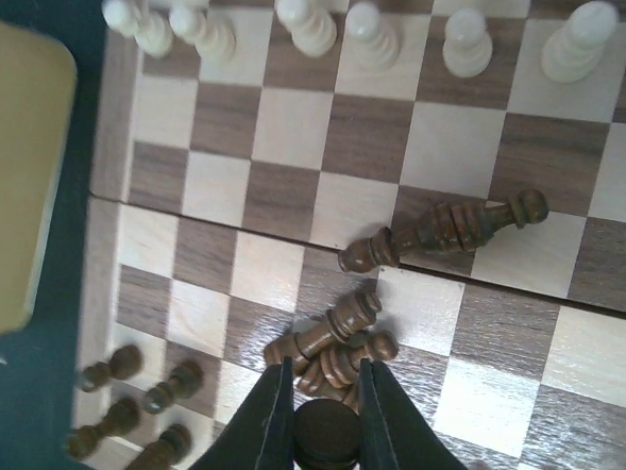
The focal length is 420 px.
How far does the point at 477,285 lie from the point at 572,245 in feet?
0.106

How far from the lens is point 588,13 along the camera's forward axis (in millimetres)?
107

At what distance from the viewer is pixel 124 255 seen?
0.197m

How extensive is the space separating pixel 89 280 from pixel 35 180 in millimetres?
72

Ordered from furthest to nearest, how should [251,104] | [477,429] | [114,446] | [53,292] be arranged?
[53,292] → [114,446] → [251,104] → [477,429]

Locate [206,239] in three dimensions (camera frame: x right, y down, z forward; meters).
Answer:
(-0.046, 0.002, 0.181)

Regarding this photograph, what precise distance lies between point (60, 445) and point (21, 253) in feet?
0.407

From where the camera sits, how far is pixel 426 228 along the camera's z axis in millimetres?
135

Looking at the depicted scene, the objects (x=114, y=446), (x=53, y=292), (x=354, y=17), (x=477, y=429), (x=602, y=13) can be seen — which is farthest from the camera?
(x=53, y=292)

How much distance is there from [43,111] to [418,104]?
0.195 meters

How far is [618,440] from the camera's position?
13.3 cm

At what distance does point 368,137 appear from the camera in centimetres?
15.4

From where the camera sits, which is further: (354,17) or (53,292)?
(53,292)

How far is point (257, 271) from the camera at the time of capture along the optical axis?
17.3 centimetres

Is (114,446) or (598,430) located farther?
(114,446)

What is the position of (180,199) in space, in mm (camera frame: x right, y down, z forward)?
(-59, -16, 184)

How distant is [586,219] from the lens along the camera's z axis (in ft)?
0.433

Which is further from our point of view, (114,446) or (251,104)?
(114,446)

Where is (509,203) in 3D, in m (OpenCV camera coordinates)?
(0.061, -0.010, 0.128)

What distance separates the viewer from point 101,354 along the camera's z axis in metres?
0.208

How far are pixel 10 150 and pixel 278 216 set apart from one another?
152 millimetres

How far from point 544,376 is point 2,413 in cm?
32.6

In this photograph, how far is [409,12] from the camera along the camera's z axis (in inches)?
5.78
